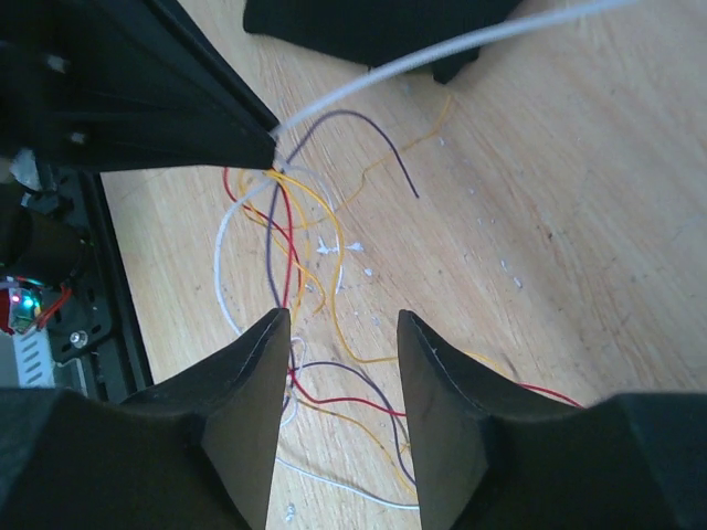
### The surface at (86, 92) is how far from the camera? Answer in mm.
Approx. 150 mm.

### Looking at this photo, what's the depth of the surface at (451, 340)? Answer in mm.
Approx. 310 mm.

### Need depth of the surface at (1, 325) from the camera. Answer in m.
Approx. 0.414 m.

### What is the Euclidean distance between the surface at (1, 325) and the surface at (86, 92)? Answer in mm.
Approx. 380 mm.

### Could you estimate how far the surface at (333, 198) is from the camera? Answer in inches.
Approx. 14.6 in.

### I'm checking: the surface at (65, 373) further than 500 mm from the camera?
No.

